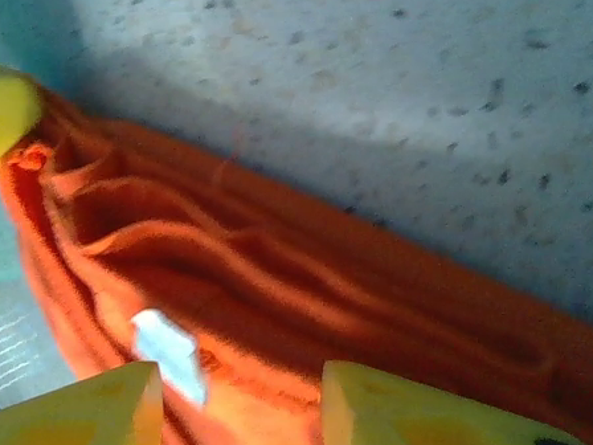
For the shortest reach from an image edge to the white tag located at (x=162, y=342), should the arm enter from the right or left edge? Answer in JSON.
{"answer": "left"}
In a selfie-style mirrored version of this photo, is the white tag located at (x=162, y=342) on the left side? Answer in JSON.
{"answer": "no"}
